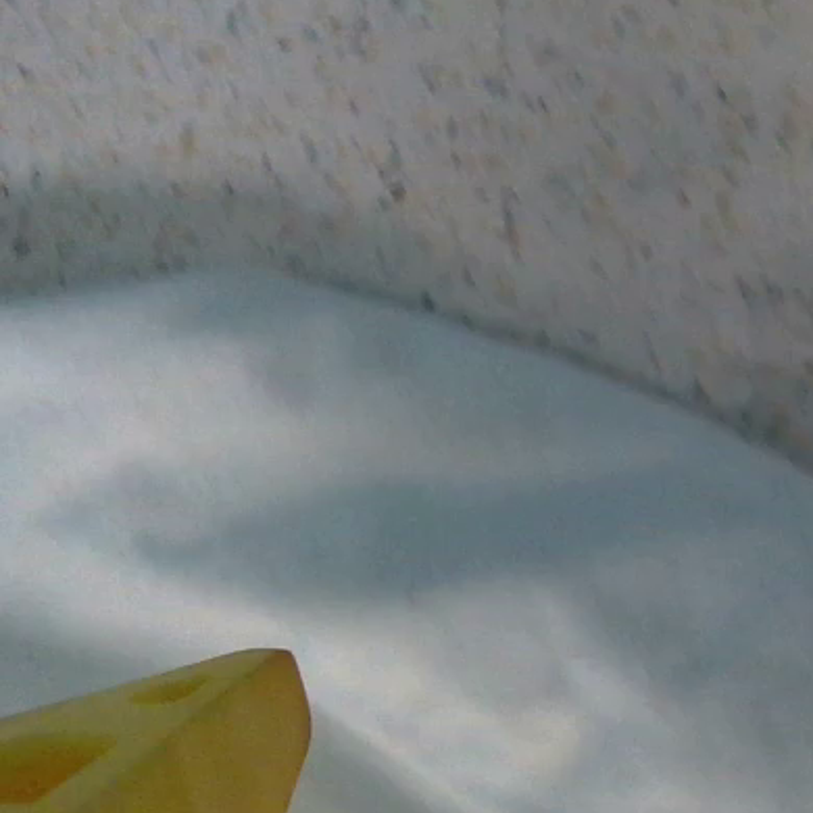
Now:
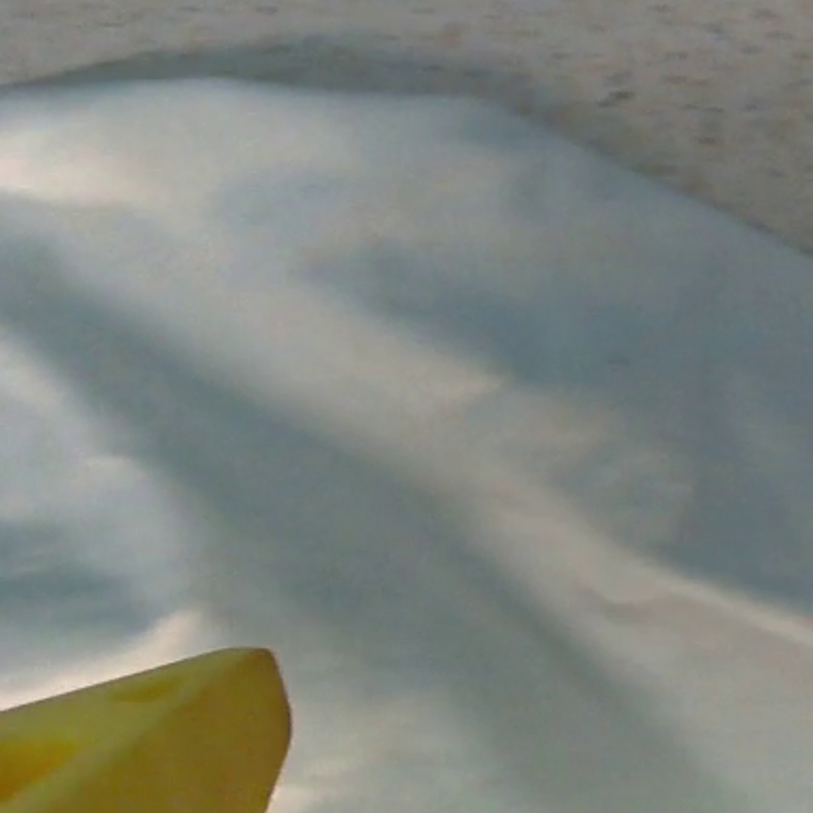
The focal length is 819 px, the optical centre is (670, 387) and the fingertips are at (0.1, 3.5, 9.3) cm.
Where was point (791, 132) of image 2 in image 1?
[608, 210]
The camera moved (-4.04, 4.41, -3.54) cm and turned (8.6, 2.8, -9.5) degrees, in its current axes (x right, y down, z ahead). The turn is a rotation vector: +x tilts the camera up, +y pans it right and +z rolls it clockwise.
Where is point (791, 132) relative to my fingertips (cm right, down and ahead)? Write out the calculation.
Same point in image 1: (608, 210)
Lens distortion: small
With the camera's turn undone = (608, 210) rotated by (-8.6, -2.8, 9.5) degrees = (589, 324)
Disparity in x = 589 − 791 = -202 px
Pixels from centre = 589 − 670 = -81 px
Depth = (focal length × move right − pixels from centre × move ahead) ÷ disparity = (819 × (-4.04) − (-81) × (-3.54)) ÷ (-202) = (-3308.76 − 286.74) ÷ (-202) = -3595.5 ÷ (-202) = 17.8 cm
Right of the camera = (x − centre x) × depth ÷ focal length = (791 − 670) × 17.8 ÷ 819 = 2.6 cm
Down from the camera = (y − centre y) × depth ÷ focal length = (132 − 387) × 17.8 ÷ 819 = -5.5 cm
From the fingertips = (right, down, depth) − fingertips = (2.6, -5.5, 17.8) − (0.1, 3.5, 9.3) = (2.5, -9.0, 8.5) cm
Between the fingers? no
